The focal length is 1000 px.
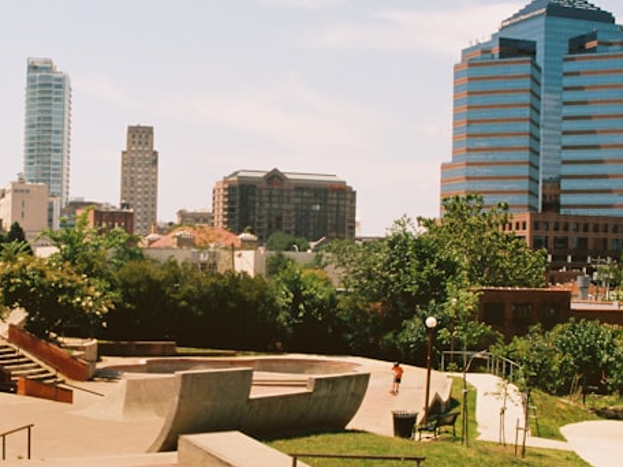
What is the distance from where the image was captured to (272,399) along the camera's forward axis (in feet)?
60.5

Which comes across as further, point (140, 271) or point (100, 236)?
point (100, 236)

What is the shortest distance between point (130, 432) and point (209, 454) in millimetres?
7722

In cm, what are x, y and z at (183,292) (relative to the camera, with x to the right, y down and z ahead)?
(-578, 270, 4481)

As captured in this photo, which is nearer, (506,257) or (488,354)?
(488,354)

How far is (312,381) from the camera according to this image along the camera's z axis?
1981 centimetres

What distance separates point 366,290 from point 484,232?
19658mm

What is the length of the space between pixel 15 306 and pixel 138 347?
359 inches

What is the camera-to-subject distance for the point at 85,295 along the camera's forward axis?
3193 centimetres

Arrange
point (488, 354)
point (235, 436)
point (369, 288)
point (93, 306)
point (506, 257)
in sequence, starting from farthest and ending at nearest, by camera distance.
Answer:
point (506, 257) > point (369, 288) > point (488, 354) > point (93, 306) > point (235, 436)

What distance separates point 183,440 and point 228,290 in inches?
1264

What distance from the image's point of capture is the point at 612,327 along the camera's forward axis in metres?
47.2

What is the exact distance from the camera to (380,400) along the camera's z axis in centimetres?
3142

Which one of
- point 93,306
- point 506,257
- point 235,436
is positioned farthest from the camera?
point 506,257

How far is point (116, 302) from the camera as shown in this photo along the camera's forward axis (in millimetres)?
42051

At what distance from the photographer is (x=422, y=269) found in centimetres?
4871

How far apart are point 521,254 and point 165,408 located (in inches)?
1914

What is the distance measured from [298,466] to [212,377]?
3.65 metres

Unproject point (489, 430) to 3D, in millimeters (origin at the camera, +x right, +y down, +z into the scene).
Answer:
(4602, 5184, 26776)

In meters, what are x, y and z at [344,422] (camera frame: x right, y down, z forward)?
(0.67, 3.86, 20.42)

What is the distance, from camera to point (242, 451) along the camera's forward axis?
13829mm

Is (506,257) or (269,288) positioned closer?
(269,288)

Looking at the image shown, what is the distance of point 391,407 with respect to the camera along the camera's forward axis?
29.9m
